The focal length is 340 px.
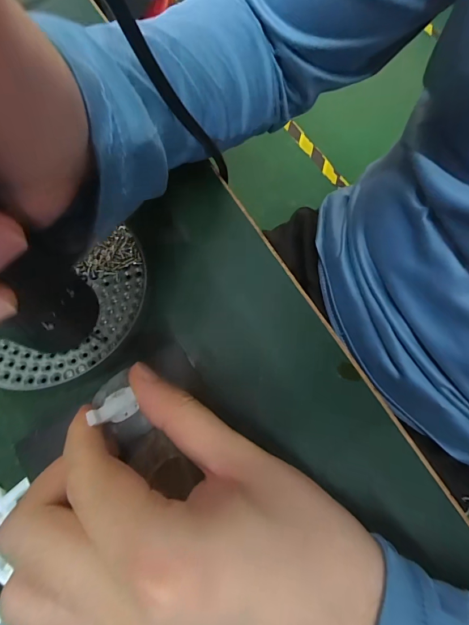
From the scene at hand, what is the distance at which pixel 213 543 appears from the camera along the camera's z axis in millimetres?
102

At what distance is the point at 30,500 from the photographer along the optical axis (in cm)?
12.1

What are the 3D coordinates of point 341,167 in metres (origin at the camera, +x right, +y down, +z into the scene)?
(0.387, -0.535, 1.250)

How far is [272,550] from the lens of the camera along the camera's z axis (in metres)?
0.11

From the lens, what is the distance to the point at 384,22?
0.20m

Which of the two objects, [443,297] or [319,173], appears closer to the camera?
[443,297]

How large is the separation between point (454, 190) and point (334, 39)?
128 mm

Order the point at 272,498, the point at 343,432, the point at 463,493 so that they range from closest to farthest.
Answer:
the point at 272,498
the point at 343,432
the point at 463,493

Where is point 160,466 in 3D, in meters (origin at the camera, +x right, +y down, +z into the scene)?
(-0.033, 0.067, 0.153)

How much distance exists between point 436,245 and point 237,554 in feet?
0.79

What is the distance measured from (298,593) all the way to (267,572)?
0.01 meters

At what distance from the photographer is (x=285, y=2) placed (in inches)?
8.00

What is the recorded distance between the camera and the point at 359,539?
12.8 centimetres

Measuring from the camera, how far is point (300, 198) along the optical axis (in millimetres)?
1309

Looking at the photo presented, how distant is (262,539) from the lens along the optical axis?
4.29 inches

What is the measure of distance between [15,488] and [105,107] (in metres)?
0.18

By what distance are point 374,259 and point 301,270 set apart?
0.11 m

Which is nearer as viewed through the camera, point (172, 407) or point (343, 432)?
point (172, 407)

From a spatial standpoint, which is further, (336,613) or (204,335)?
(204,335)

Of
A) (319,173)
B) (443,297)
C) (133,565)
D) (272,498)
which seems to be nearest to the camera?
(133,565)

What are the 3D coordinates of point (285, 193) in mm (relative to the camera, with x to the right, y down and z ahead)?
(191, -461, 1303)

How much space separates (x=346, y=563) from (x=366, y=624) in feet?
0.05

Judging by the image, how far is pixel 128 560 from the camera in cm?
9.5
